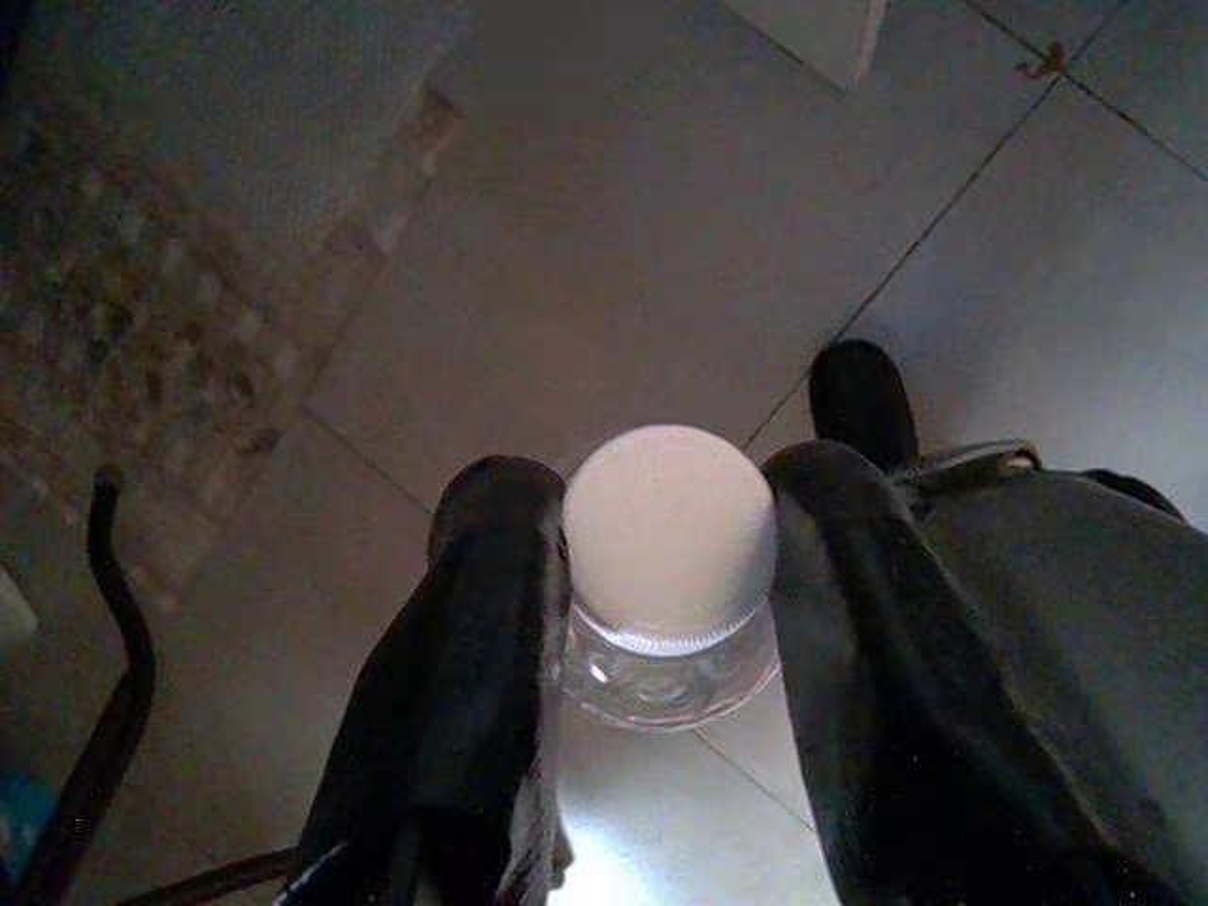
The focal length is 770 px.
Is the pale round lid's width under 1 cm?
Answer:
no
Estimate the distance from the camera to the pale round lid. In centimeters, please. Roughly is fine.
Answer:
Approximately 9 cm.
